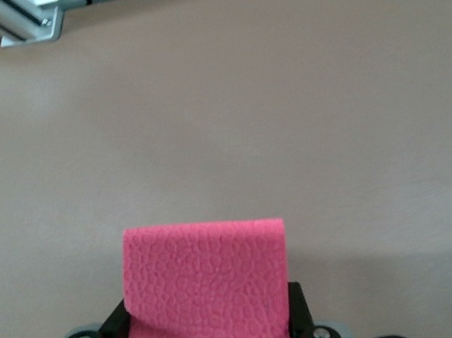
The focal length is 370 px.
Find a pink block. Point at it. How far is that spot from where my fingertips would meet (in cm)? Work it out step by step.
Where the fingertips would meet: pixel (216, 298), depth ≈ 16.4 cm
Pink block: pixel (205, 285), depth ≈ 12.5 cm
Ahead = object depth − fingertip depth = 12.5 − 16.4 = -3.9 cm
Right of the fingertips ≈ -0.1 cm
Down from the fingertips ≈ -1.8 cm
Distance = √(ahead² + right² + down²) = √((-3.9)² + (-0.1)² + (-1.8)²) = 4.3 cm
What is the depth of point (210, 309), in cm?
12.2
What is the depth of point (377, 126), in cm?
29.9
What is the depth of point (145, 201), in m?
0.349
